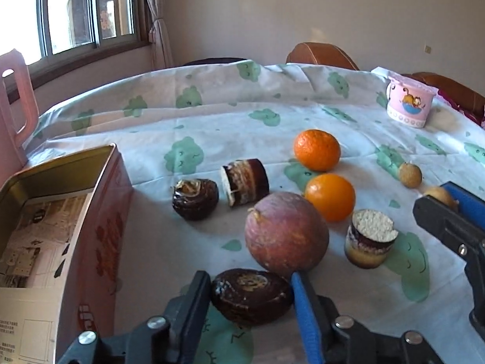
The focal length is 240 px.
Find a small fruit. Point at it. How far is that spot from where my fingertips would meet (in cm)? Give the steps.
Where the fingertips would meet: pixel (249, 279), depth ≈ 13.1 cm
Small fruit: pixel (316, 147), depth ≈ 20.6 cm
Forward = object depth − fingertip depth = 20.6 − 13.1 = 7.5 cm
Right of the fingertips ≈ 6.1 cm
Down from the fingertips ≈ -9.8 cm
Total distance = √(forward² + right² + down²) = √(7.5² + 6.1² + (-9.8)²) = 13.8 cm
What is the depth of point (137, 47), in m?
1.504
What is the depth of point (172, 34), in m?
1.808
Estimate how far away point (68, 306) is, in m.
0.078
